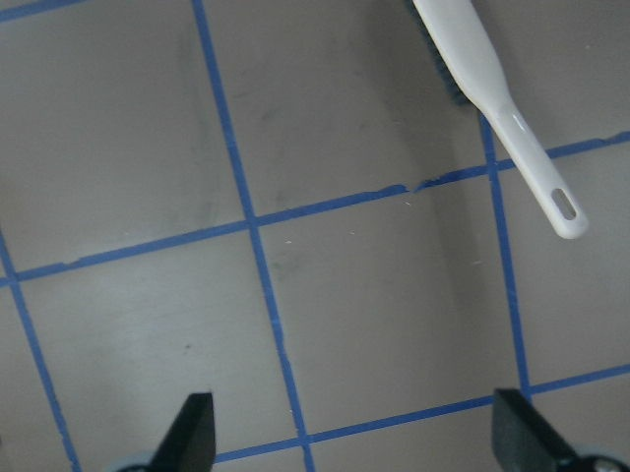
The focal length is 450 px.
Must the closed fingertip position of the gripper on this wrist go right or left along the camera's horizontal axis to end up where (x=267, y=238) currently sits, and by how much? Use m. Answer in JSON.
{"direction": "left", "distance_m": 0.064}

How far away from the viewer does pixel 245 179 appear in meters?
0.441

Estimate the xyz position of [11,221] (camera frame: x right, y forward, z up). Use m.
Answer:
(-0.304, 0.444, 0.011)

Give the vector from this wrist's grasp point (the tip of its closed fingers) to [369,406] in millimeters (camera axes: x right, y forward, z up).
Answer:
(41, 322, -124)

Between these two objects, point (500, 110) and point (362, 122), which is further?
point (362, 122)

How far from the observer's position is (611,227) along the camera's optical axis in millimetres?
454

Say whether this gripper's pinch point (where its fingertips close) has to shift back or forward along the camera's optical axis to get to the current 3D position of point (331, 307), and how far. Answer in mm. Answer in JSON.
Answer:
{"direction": "forward", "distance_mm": 304}

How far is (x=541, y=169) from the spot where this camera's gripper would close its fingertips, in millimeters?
291

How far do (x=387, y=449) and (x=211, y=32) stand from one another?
459mm

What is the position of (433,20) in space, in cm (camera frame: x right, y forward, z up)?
(9.4, 37.8, 17.7)

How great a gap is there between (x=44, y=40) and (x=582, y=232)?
50.0cm

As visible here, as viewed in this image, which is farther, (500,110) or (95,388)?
(95,388)

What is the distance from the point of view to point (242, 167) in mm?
440

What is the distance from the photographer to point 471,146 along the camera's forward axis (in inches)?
17.29

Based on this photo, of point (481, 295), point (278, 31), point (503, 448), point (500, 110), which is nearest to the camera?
point (503, 448)

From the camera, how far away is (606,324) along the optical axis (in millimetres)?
470

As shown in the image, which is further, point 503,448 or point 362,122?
point 362,122

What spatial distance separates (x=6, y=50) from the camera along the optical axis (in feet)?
1.374

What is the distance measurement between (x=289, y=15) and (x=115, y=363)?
386mm

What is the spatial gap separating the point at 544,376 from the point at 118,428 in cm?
45.4

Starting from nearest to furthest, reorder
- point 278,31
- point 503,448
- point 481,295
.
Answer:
point 503,448 < point 278,31 < point 481,295

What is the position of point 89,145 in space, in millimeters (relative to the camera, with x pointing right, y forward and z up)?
(-221, 434, 84)

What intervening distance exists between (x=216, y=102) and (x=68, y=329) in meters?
0.275

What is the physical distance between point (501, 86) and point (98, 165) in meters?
0.373

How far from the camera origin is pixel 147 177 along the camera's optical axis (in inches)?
17.31

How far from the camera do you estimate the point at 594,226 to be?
1.488ft

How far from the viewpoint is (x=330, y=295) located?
0.462 meters
